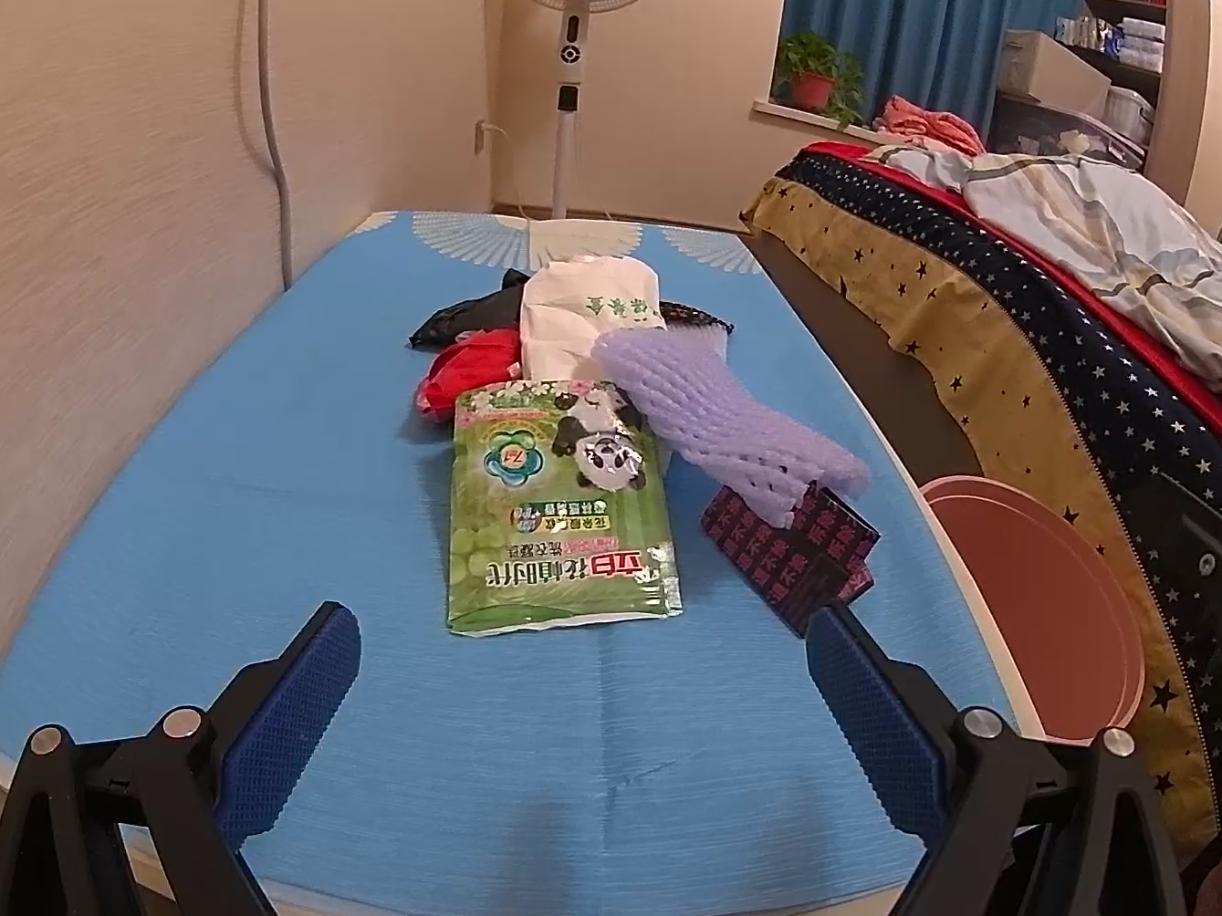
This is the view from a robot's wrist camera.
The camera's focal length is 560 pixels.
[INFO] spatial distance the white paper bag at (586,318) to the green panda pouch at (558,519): 12 cm
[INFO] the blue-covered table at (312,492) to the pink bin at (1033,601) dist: 56 cm
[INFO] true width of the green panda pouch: 10 cm
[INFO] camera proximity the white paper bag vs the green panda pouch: The green panda pouch
